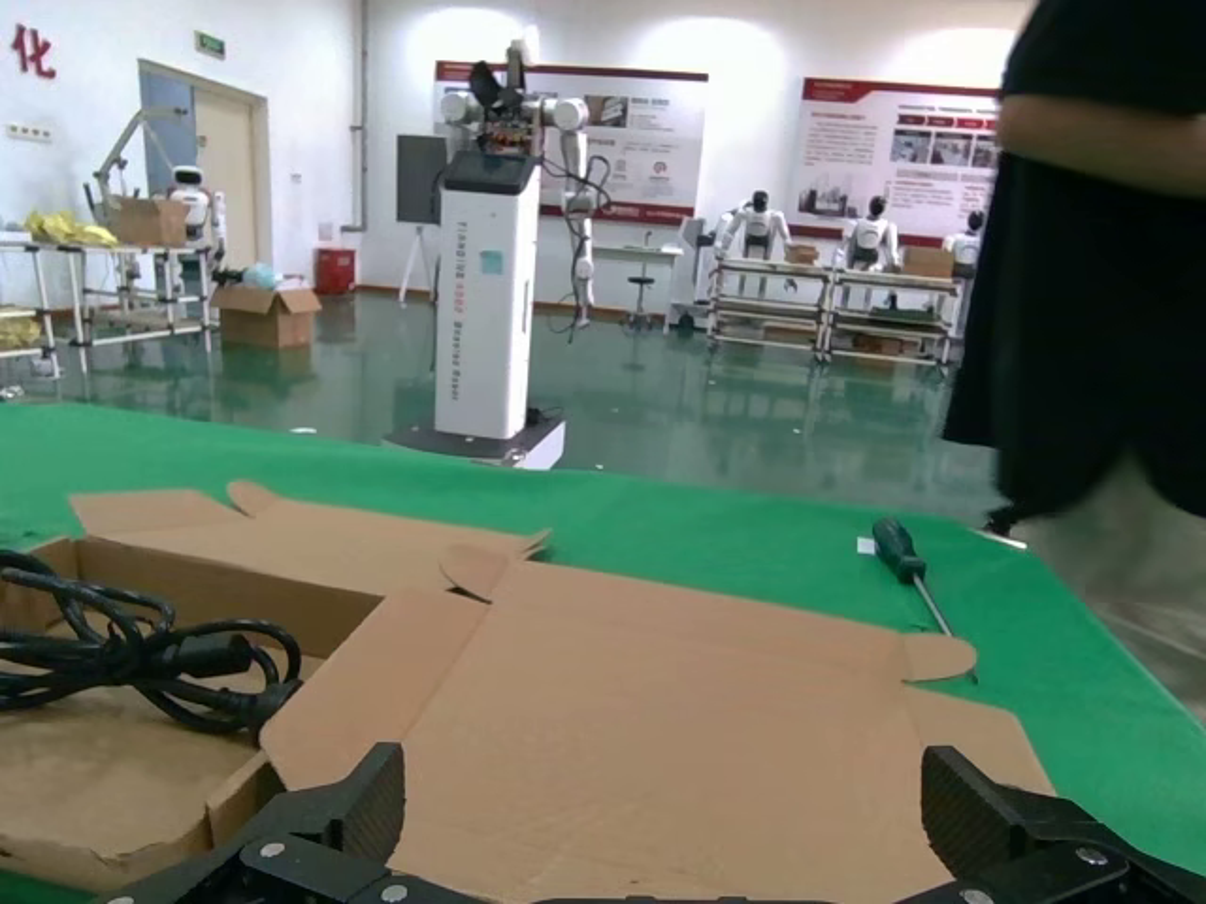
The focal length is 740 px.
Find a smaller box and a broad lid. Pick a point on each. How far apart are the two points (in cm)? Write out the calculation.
Smaller box: pixel (114, 793), depth: about 33.7 cm
Broad lid: pixel (660, 737), depth: about 33.5 cm
Difference across the image: about 25.4 cm
Depth difference = 33.7 - 33.5 = 0.2 cm
Distance = sqrt(difference across the image^2 + depth difference^2) = sqrt(25.4^2 + 0.2^2) = 25.4 cm
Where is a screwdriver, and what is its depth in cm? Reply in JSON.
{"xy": [905, 567], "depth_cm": 64.4}
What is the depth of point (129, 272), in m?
4.641
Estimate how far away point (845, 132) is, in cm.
602.4
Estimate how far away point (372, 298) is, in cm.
677.0
